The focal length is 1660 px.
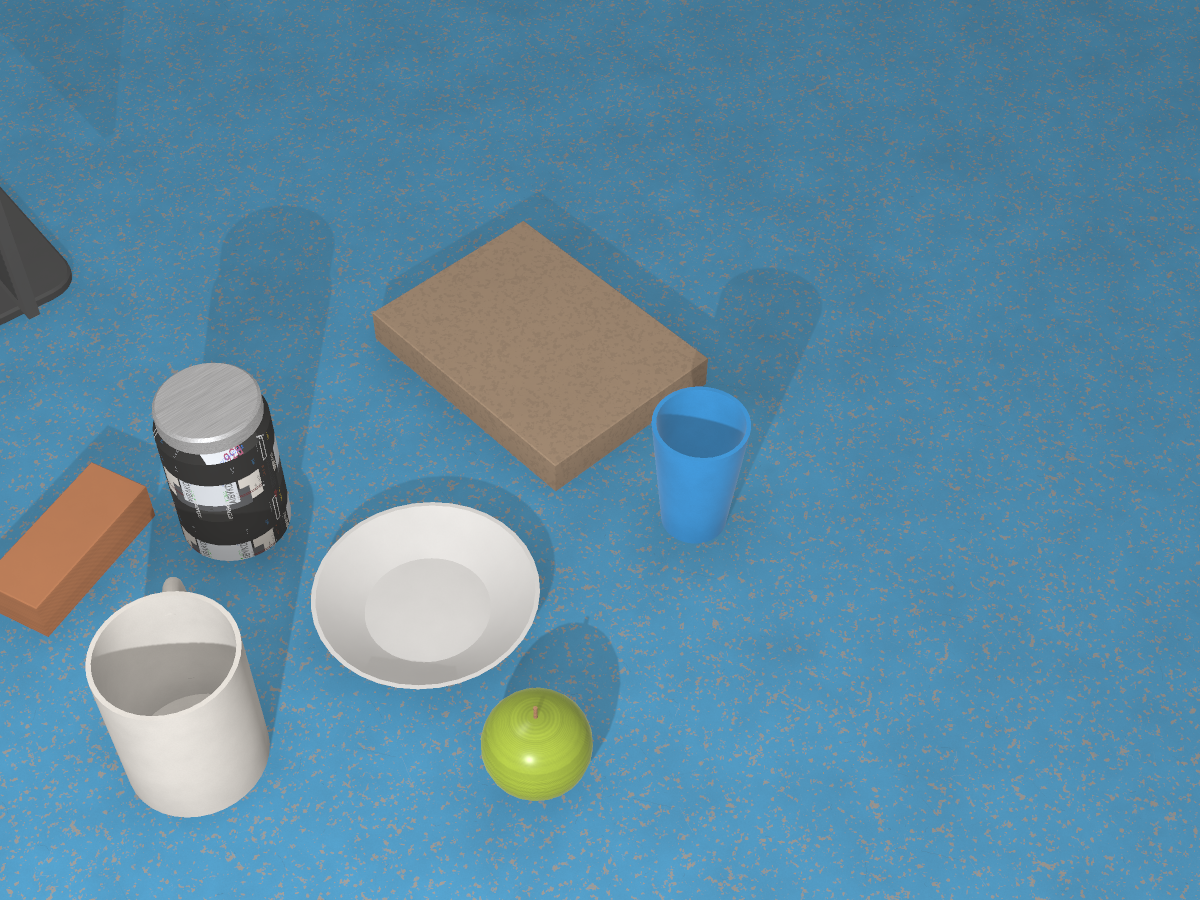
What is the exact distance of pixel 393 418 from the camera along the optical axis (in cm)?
121.8

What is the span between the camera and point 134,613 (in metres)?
0.98

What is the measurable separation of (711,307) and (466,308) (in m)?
0.19

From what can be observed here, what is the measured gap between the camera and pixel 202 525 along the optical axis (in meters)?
1.10

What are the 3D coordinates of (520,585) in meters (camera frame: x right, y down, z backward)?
(-0.053, 0.090, -1.101)

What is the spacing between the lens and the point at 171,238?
1.34 meters

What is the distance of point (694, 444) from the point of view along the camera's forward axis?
3.733ft

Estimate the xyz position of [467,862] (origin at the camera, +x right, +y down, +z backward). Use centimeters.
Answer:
(-7.9, 24.6, -99.0)

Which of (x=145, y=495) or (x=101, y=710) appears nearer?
(x=101, y=710)

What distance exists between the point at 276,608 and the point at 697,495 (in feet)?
0.95

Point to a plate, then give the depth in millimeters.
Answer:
(425, 595), 1111 millimeters

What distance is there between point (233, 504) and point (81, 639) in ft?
0.44

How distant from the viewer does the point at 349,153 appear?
141.1cm

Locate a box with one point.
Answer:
(71, 547)

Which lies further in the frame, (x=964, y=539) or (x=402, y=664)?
(x=964, y=539)

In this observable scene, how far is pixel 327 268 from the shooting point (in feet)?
4.33

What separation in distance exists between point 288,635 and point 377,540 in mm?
87

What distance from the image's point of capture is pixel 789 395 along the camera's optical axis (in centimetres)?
123.5
